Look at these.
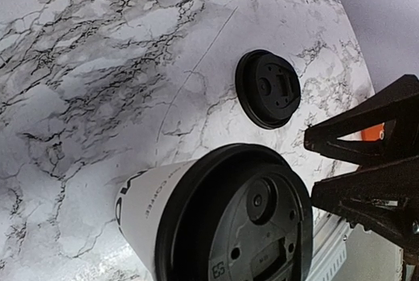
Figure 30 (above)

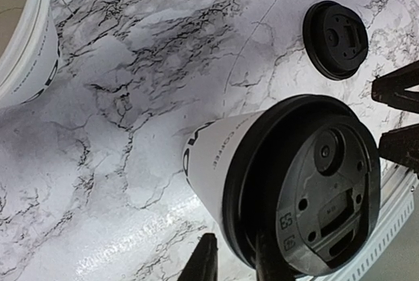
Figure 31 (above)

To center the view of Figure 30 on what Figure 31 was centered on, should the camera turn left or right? left
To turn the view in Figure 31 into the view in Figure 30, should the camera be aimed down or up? up
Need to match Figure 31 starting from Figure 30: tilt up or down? down
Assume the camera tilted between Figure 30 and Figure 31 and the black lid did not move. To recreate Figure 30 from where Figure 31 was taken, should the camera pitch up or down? up
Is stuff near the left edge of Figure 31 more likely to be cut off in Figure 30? yes
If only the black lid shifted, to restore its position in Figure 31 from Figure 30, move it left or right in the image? right
